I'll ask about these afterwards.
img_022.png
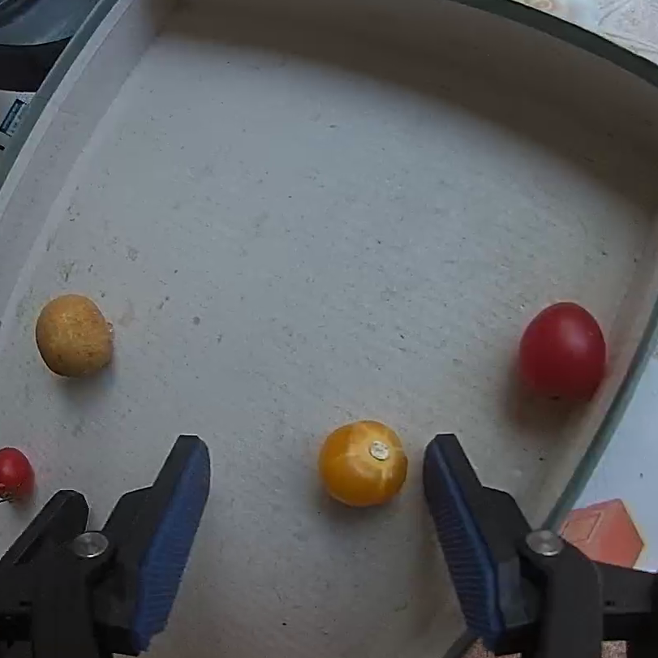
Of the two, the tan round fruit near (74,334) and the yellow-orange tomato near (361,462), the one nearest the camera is the yellow-orange tomato.
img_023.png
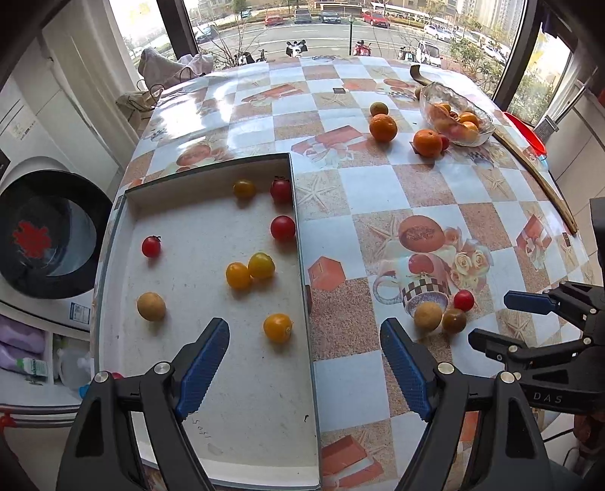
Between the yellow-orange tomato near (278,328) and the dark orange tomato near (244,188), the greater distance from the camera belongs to the dark orange tomato.
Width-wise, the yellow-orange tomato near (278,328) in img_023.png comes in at 0.022 m.
